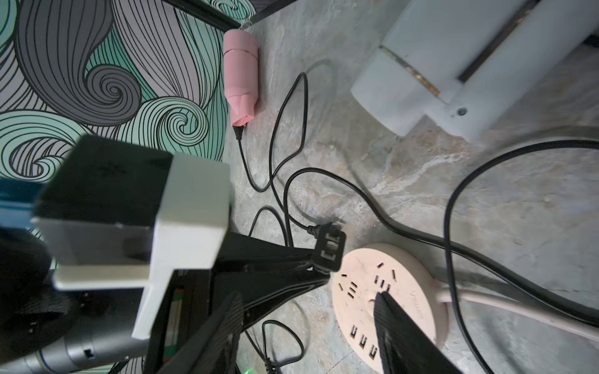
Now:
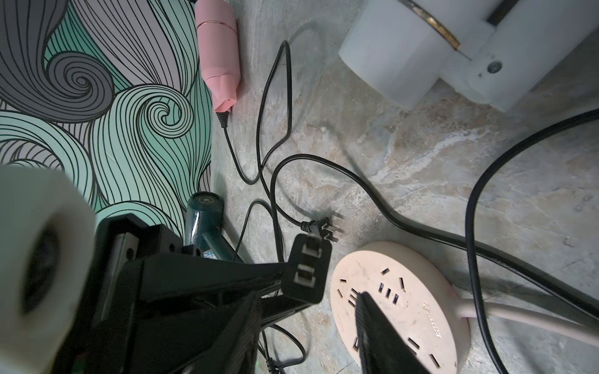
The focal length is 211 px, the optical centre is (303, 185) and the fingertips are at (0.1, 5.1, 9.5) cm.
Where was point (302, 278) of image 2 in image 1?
[327, 255]
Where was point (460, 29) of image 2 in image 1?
[439, 83]
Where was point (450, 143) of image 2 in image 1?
[434, 164]
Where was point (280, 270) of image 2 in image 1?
[305, 253]
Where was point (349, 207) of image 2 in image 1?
[351, 214]
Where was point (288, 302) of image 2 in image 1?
[311, 275]
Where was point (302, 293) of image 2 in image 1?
[327, 263]
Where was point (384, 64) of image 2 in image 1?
[384, 102]
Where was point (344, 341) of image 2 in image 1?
[343, 331]
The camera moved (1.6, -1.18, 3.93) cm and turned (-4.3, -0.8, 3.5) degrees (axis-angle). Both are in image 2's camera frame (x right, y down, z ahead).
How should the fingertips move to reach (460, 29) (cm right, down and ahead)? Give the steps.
Same point in image 1: (439, 83)
Lens distortion: small
Without the rotation = (439, 83) rotated by (4.3, 0.8, -3.5) degrees = (442, 53)
Disparity in y = 53 − 29 = 24 px
Pixels from centre = 53 − 185 = -132 px
Depth = (focal length × move down − pixels from centre × move ahead) / disparity = (211 × (-1.18) − (-132) × 3.93) / 24 = (-248.98 − (-518.76)) / 24 = 269.78 / 24 = 11.2 cm
Right of the camera ≈ 8.3 cm
Down from the camera ≈ -7.8 cm
From the fingertips = (right, down, depth) − fingertips = (8.3, -7.8, 11.2) − (0.1, 5.1, 9.5) = (8.2, -12.9, 1.7) cm
Between the fingers? no
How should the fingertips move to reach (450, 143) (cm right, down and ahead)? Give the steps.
Same point in image 1: (434, 164)
Lens distortion: small
Without the rotation = (434, 164) rotated by (4.3, 0.8, -3.5) degrees = (438, 139)
Disparity in x = 438 − 450 = -12 px
Pixels from centre = 438 − 303 = 135 px
Depth = (focal length × move right − pixels from centre × move ahead) / disparity = (211 × 1.6 − 135 × 3.93) / (-12) = (337.6 − 530.55) / (-12) = -192.95 / (-12) = 16.1 cm
Right of the camera ≈ 11.1 cm
Down from the camera ≈ -3.0 cm
From the fingertips = (right, down, depth) − fingertips = (11.1, -3.0, 16.1) − (0.1, 5.1, 9.5) = (11.0, -8.1, 6.6) cm
Between the fingers? no
